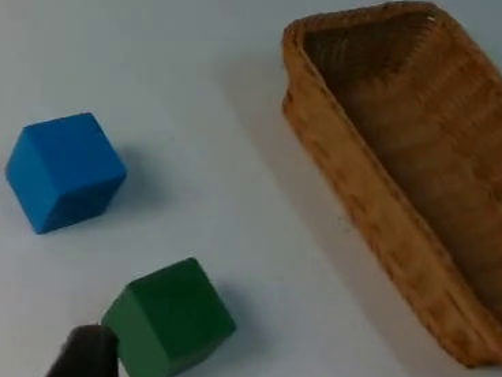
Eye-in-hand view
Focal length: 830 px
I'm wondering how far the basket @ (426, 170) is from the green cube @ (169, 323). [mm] 320 millimeters
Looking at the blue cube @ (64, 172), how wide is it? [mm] 69 millimeters
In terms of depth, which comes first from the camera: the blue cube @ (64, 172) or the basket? the blue cube
